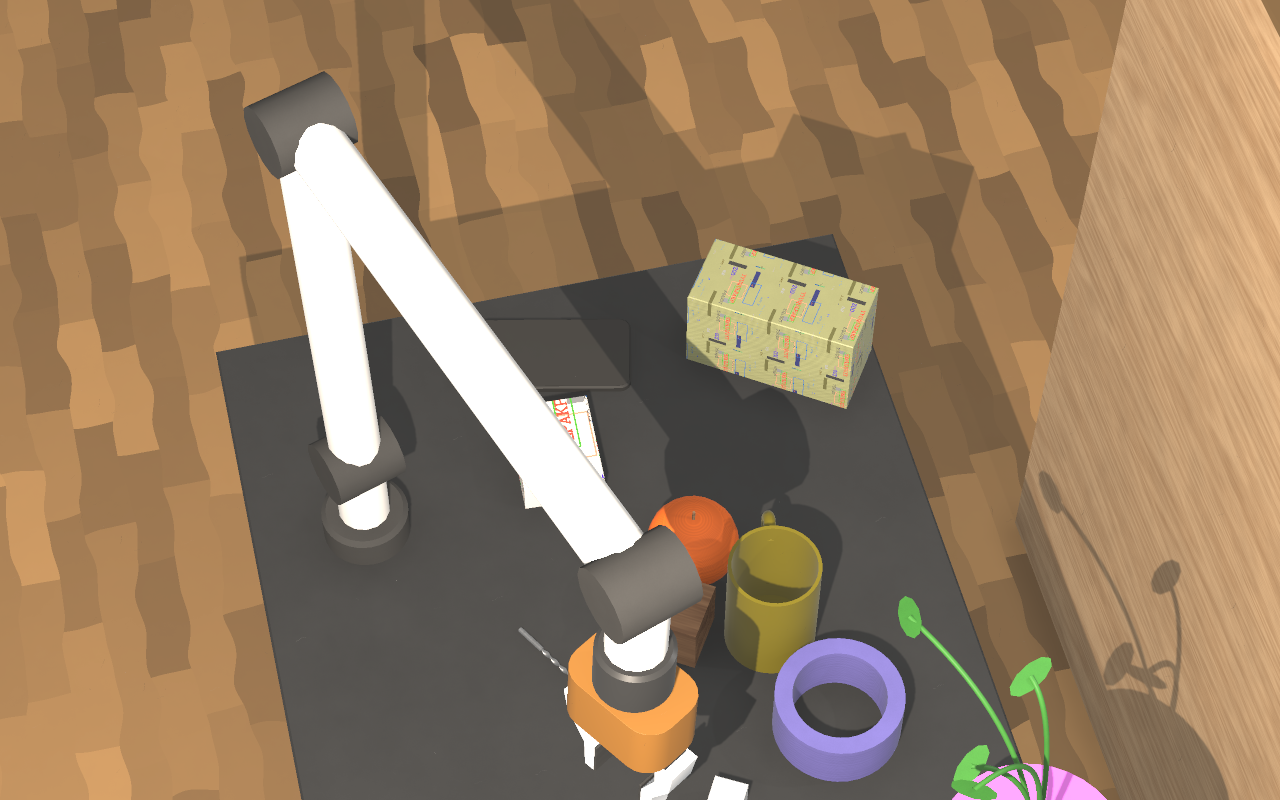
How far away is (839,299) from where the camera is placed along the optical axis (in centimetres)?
236.4

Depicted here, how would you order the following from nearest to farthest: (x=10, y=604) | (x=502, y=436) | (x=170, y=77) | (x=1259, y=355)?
(x=502, y=436)
(x=1259, y=355)
(x=10, y=604)
(x=170, y=77)

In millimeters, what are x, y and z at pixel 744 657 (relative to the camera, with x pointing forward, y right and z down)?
(2253, 85, 210)

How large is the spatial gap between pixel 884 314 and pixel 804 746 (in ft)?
3.69

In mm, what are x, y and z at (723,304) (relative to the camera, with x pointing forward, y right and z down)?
(2360, 71, -82)

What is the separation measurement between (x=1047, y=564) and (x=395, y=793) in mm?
1002

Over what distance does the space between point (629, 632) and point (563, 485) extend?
10.6cm

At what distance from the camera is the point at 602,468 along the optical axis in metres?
2.34

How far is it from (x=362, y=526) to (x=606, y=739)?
19.28 inches

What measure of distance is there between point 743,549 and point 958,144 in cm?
126.6

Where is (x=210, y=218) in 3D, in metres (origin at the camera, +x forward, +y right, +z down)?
(3.302, -0.514, -0.217)

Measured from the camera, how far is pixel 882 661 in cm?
221.2

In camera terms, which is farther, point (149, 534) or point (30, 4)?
point (30, 4)

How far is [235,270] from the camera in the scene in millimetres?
3257

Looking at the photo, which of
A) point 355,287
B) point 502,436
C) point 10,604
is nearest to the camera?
point 502,436

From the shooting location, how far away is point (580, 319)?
245.5 centimetres

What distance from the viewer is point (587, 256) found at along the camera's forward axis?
10.729 ft

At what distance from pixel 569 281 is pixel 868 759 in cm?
117.7

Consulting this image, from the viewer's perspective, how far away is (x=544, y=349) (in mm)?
2436

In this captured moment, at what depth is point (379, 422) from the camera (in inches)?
87.96

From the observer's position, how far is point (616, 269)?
325.9 cm

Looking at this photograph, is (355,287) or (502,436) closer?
(502,436)
